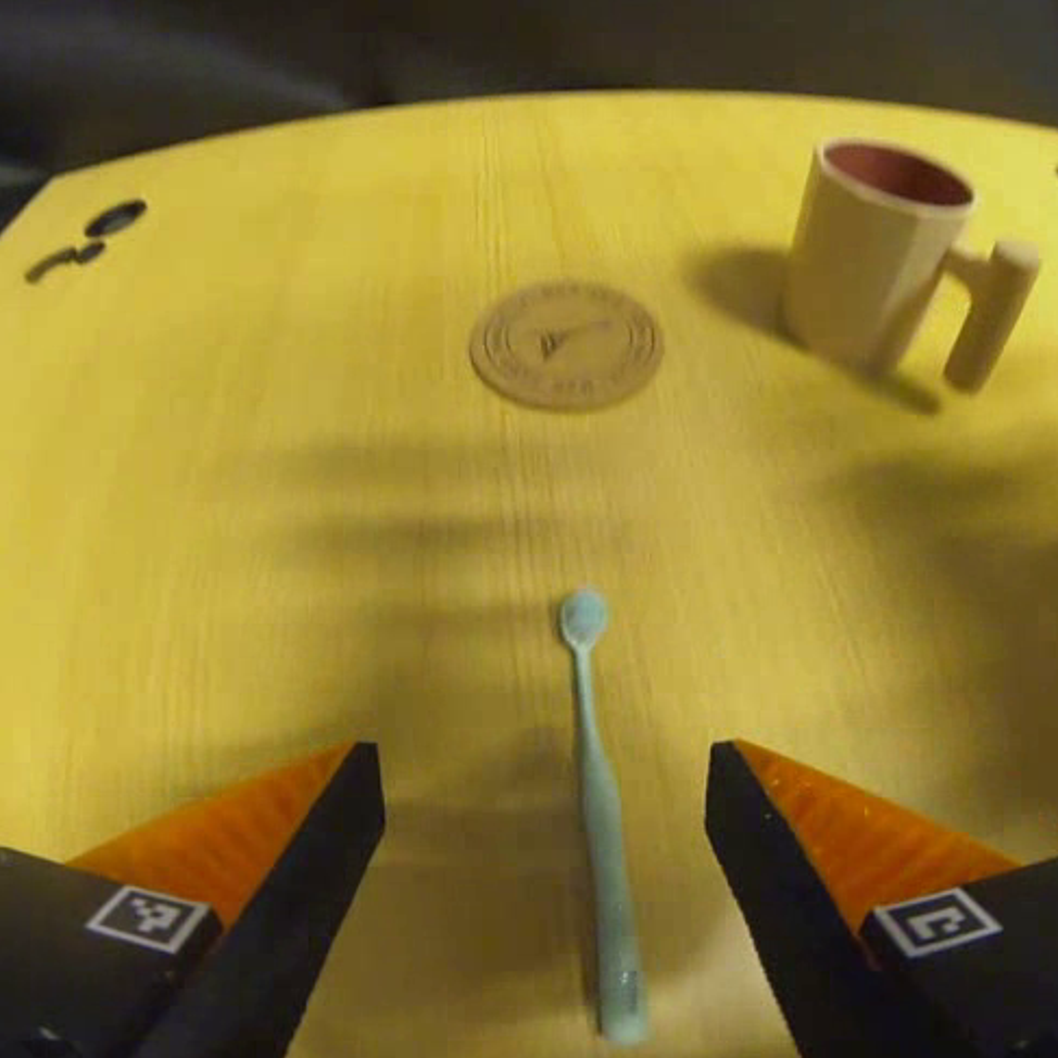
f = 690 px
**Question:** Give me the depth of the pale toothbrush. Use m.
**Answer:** 0.237

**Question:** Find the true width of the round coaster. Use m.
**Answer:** 0.093

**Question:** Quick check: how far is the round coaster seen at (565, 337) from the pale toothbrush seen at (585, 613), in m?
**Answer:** 0.164

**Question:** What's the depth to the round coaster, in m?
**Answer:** 0.340

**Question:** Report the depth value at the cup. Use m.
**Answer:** 0.249

